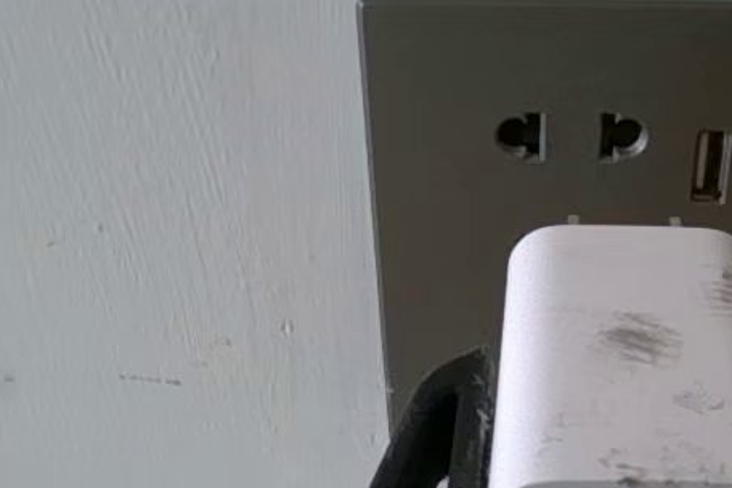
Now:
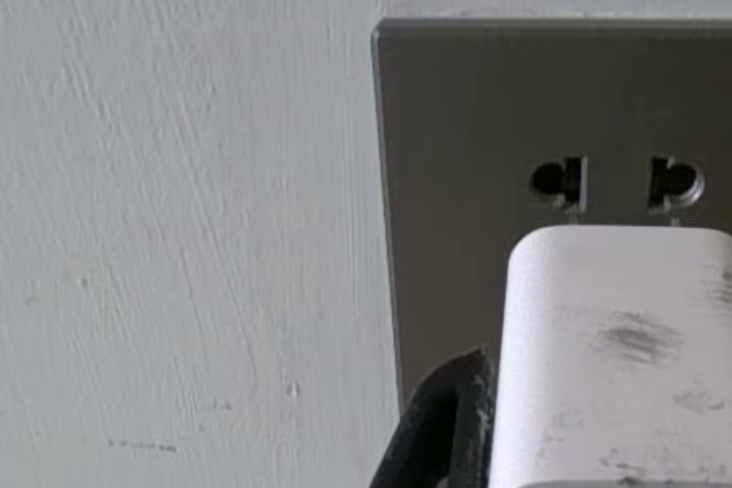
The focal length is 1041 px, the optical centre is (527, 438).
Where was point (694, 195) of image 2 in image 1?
[639, 147]
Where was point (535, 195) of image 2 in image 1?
[500, 147]
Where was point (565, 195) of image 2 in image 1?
[526, 147]
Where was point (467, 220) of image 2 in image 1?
[442, 172]
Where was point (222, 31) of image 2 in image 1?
[225, 1]
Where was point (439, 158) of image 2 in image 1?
[416, 113]
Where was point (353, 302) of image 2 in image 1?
[341, 246]
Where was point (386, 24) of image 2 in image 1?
out of view
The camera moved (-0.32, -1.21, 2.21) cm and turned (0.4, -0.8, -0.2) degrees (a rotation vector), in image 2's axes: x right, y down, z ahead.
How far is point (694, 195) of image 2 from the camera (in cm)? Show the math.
Same point in image 1: (639, 147)
Lens distortion: small
With the camera's turn undone = (639, 147) rotated by (-0.4, 0.8, 0.2) degrees = (654, 155)
Disparity in x = 654 - 694 = -40 px
Pixels from centre = 654 - 527 = 127 px
Depth = (focal length · move right - pixels from centre · move ahead) / disparity = (1041 · (-0.32) - 127 · 2.21) / (-40) = (-333.12 - 280.67) / (-40) = -613.79 / (-40) = 15.3 cm
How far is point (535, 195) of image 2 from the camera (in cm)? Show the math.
Same point in image 1: (500, 147)
Lens distortion: small
With the camera's turn undone = (500, 147) rotated by (-0.4, 0.8, 0.2) degrees = (516, 155)
Disparity in y = 155 - 195 = -40 px
Pixels from centre = 155 - 438 = -283 px
Depth = (focal length · move down - pixels from centre · move ahead) / disparity = (1041 · (-1.21) - (-283) · 2.21) / (-40) = (-1259.61 - (-625.43)) / (-40) = -634.18 / (-40) = 15.9 cm
